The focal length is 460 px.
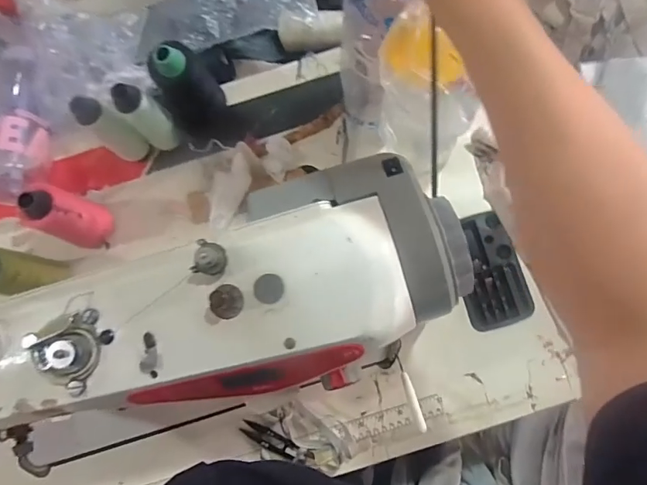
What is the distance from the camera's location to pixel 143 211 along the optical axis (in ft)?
2.096

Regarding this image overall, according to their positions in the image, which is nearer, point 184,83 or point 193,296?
point 193,296

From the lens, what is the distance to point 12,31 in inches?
28.01

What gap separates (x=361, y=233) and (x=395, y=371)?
24.8cm

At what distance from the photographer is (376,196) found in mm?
393

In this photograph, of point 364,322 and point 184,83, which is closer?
point 364,322

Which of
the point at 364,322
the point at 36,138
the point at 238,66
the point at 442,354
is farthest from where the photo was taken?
the point at 238,66

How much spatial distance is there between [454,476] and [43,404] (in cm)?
57.7

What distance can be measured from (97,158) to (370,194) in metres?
0.445

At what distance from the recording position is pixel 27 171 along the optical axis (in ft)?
2.027

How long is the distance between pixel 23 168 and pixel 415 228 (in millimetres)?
502

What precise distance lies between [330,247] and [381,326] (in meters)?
0.075

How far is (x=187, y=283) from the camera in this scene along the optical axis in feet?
1.244

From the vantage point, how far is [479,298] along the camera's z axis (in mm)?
550

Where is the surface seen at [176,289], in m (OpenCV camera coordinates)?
(-0.114, 0.039, 0.379)

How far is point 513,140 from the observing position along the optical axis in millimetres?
248

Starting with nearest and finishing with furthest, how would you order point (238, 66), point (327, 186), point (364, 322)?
point (364, 322), point (327, 186), point (238, 66)

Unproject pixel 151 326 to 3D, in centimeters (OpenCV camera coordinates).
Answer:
(-13.3, 6.8, 37.5)

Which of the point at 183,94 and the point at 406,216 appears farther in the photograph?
the point at 183,94

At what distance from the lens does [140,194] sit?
64.7 centimetres

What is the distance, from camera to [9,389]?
1.263 feet

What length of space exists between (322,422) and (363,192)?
0.995ft

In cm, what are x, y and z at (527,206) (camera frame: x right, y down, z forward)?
(11.7, -2.0, 25.2)
